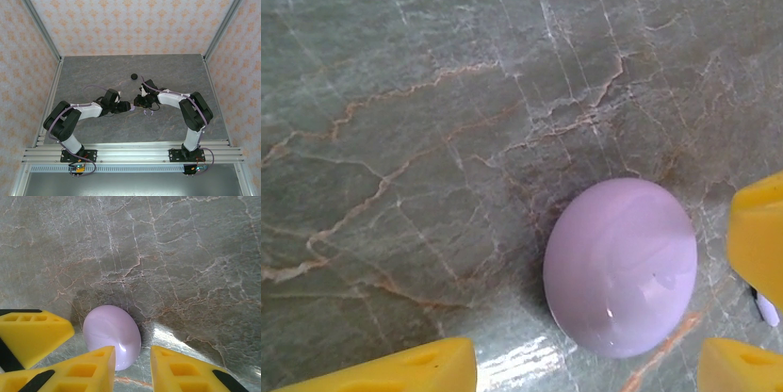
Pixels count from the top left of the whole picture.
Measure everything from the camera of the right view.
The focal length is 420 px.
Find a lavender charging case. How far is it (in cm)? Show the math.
Position in the image: (620, 265)
Edge pixels: (588, 350), (653, 184)
Size in the image = √((653 − 588)² + (350 − 184)²) = 178 px
Real size ≈ 4.7 cm
Depth = focal length × real size / size in the image = 420 × 4.7 / 178 = 11.1 cm
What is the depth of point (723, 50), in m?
0.158
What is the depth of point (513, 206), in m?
0.109
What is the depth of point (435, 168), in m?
0.096
